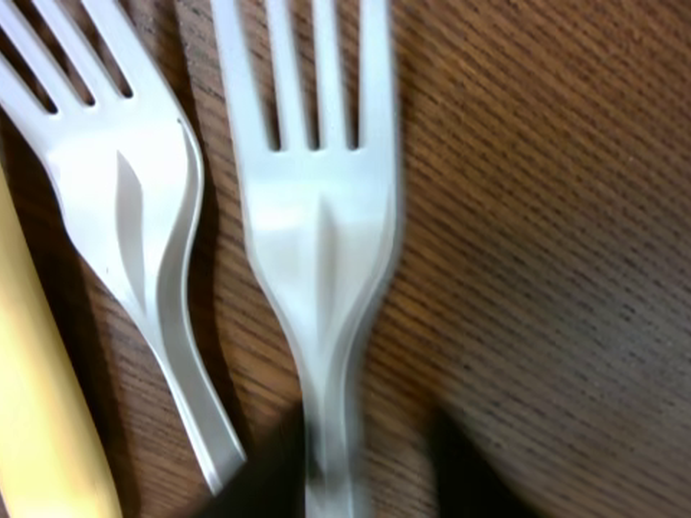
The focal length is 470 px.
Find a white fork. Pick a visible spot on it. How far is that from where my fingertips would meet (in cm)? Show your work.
Where the fingertips would meet: pixel (366, 425), depth ≈ 9.5 cm
White fork: pixel (321, 193), depth ≈ 8.0 cm
Ahead = object depth − fingertip depth = 8.0 − 9.5 = -1.5 cm
Right of the fingertips ≈ -0.8 cm
Down from the fingertips ≈ -4.5 cm
Straight-line distance = √(ahead² + right² + down²) = √((-1.5)² + (-0.8)² + (-4.5)²) = 4.8 cm
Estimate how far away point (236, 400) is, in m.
0.097
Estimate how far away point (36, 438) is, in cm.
9.1
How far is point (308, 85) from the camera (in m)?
0.077
